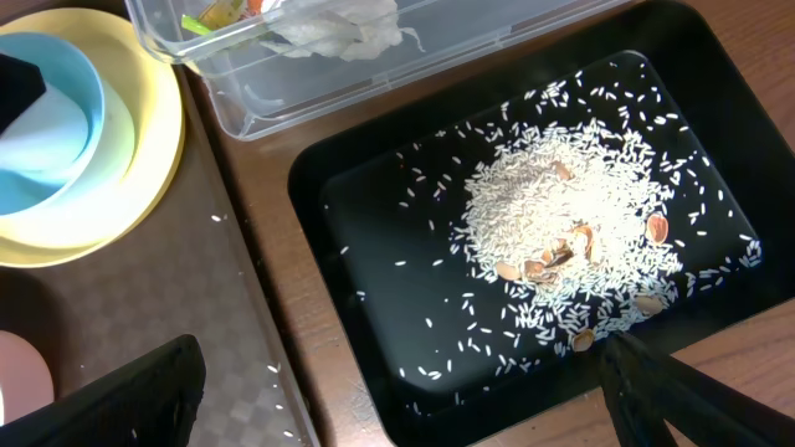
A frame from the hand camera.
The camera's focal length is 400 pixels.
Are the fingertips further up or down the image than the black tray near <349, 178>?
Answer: down
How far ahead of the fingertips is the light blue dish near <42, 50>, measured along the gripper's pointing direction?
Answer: 20.1 cm
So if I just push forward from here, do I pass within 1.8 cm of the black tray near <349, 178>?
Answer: no
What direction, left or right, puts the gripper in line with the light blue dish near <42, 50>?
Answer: left
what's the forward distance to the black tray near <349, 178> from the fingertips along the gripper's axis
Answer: 18.9 cm
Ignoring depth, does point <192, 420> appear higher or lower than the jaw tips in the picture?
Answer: lower
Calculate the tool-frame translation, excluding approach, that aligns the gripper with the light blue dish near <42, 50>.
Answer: left 22.3 cm and up 6.5 cm
